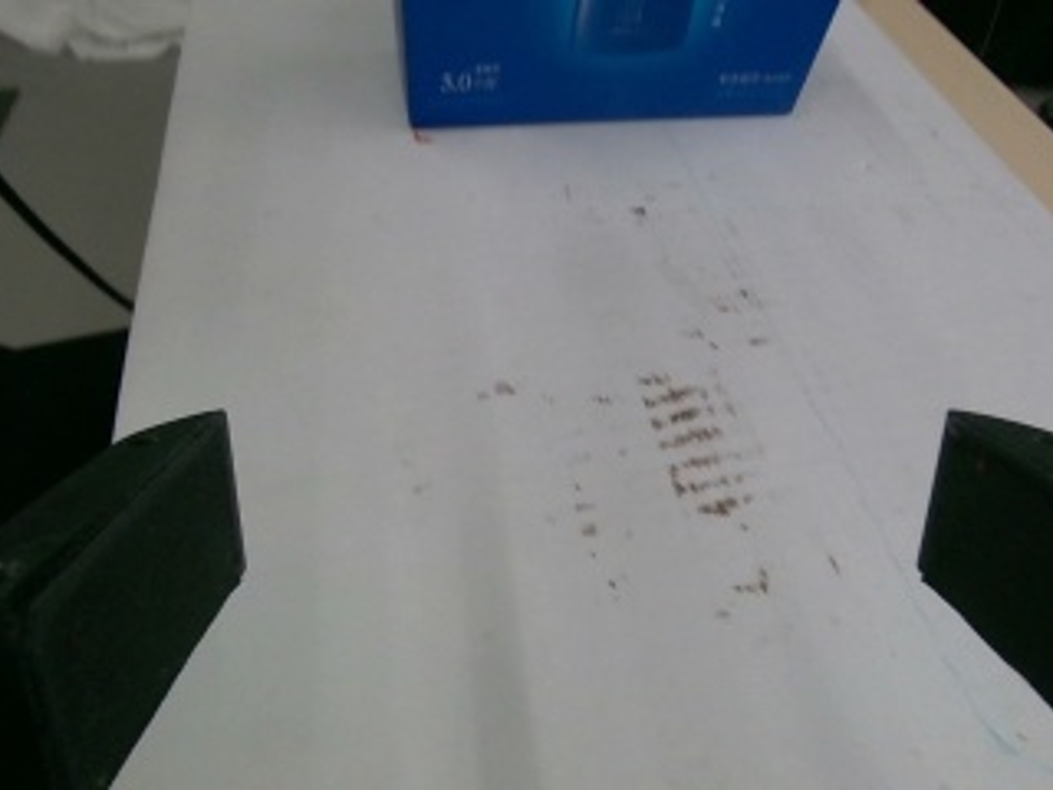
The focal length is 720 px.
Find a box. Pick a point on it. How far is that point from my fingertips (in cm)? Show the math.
Where the fingertips would meet: at (572, 436), depth ≈ 11.2 cm
Box: at (514, 60), depth ≈ 39.8 cm
Forward = object depth - fingertip depth = 39.8 - 11.2 = 28.6 cm
Right of the fingertips ≈ -0.9 cm
Down from the fingertips ≈ -19.3 cm
Straight-line distance = sqrt(forward^2 + right^2 + down^2) = sqrt(28.6^2 + (-0.9)^2 + (-19.3)^2) = 34.5 cm
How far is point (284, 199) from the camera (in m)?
0.38
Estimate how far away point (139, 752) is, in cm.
22.4
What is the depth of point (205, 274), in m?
0.35
